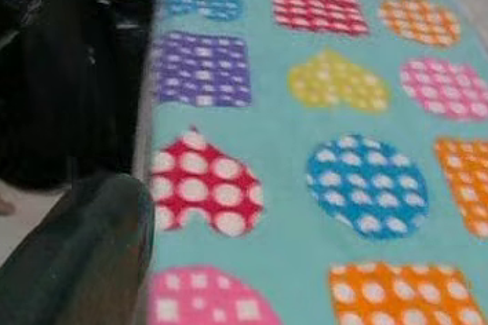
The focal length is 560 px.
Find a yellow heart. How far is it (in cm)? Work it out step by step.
Pixel: (327, 81)
Edges: (288, 75), (386, 84)
Size in the image = √((386 - 288)² + (84 - 75)²) = 98 px
Real size ≈ 12.5 cm
Distance = focal length × real size / size in the image = 560 × 12.5 / 98 = 71.4 cm
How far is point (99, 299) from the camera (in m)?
0.075
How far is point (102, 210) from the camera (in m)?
0.082
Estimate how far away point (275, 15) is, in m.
0.773
